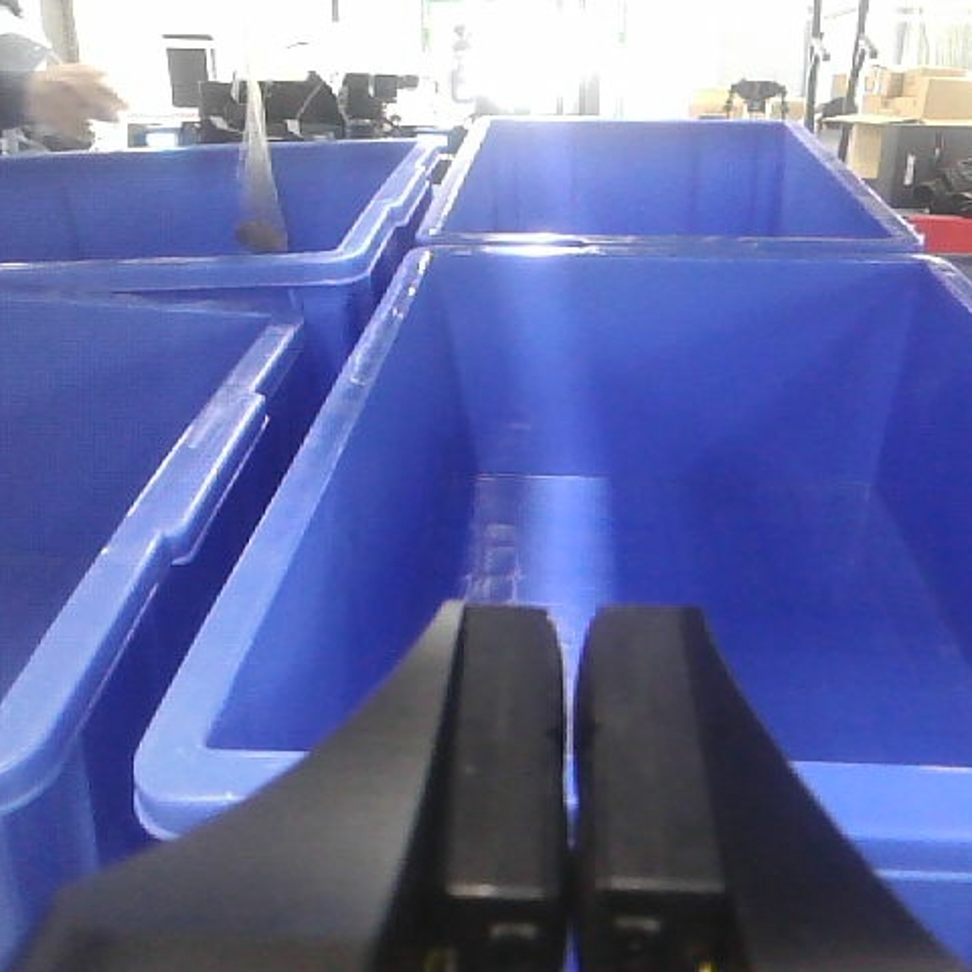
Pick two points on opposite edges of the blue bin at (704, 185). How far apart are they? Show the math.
True size: about 34.1 cm
Opposite edges: (446, 178), (869, 190)
Apparent size = sqrt((869 - 446)^2 + (190 - 178)^2) = 423 px
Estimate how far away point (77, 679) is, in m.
0.295
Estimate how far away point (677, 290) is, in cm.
65.9
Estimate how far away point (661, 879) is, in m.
0.072
